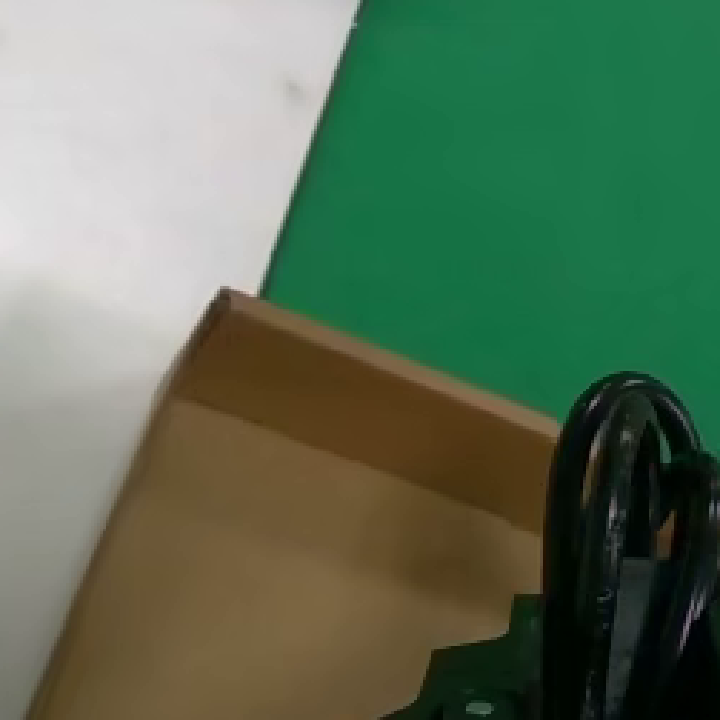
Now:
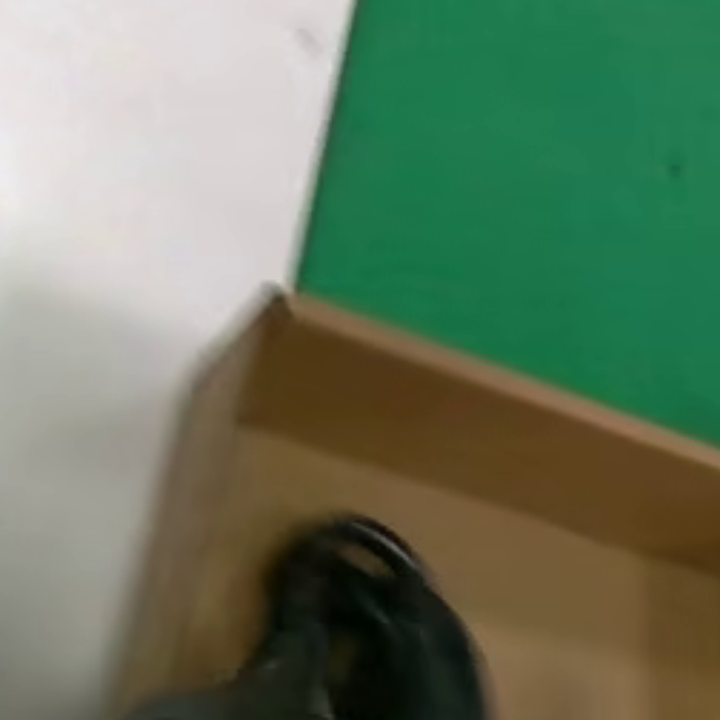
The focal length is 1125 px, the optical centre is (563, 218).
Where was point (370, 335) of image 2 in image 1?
[289, 347]
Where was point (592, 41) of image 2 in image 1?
[573, 91]
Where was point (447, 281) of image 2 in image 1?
[404, 306]
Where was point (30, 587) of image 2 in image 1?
[3, 546]
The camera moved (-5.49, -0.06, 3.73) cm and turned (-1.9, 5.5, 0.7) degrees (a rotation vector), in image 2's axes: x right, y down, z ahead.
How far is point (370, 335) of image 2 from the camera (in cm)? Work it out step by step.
In image 1: (289, 347)
Lens distortion: small
With the camera's turn undone = (289, 347) rotated by (1.9, -5.5, -0.7) degrees = (174, 317)
Parallax in x = 174 − 370 = -196 px
Pixels from centre = 174 − 563 = -389 px
Depth = (focal length × move right − pixels from centre × move ahead) / parallax = (1125 × (-5.49) − (-389) × 3.73) / (-196) = (-6176.25 − (-1450.97)) / (-196) = -4725.28 / (-196) = 24.1 cm
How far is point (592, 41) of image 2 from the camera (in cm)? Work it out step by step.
In image 1: (573, 91)
Lens distortion: small
With the camera's turn undone = (573, 91) rotated by (1.9, -5.5, -0.7) degrees = (463, 53)
Parallax in x = 463 − 592 = -129 px
Pixels from centre = 463 − 563 = -100 px
Depth = (focal length × move right − pixels from centre × move ahead) / parallax = (1125 × (-5.49) − (-100) × 3.73) / (-129) = (-6176.25 − (-373)) / (-129) = -5803.25 / (-129) = 45.0 cm
